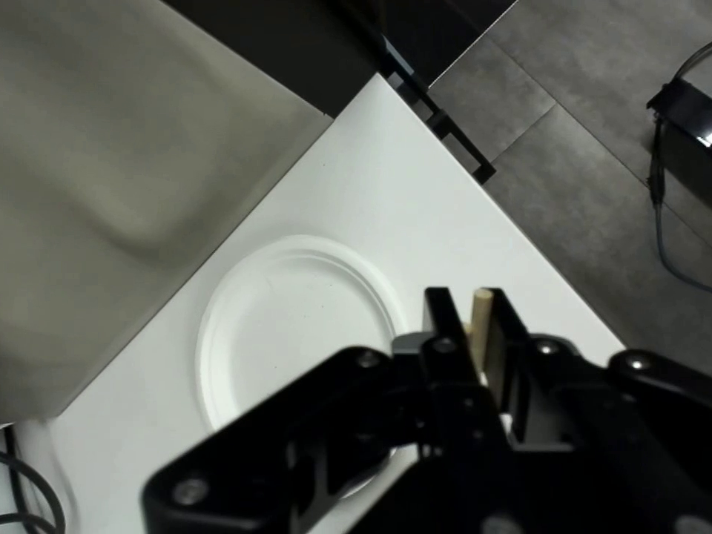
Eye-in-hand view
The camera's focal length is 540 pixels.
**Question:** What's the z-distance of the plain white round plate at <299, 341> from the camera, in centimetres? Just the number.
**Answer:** 48.8

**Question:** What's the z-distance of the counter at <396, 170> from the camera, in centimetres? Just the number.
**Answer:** 46.4

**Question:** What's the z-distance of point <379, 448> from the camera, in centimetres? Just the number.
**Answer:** 12.3

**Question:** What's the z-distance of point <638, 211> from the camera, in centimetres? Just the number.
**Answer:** 115.2

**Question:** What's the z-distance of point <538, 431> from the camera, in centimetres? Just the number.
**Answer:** 11.4

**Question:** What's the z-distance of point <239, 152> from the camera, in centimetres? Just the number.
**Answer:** 45.6

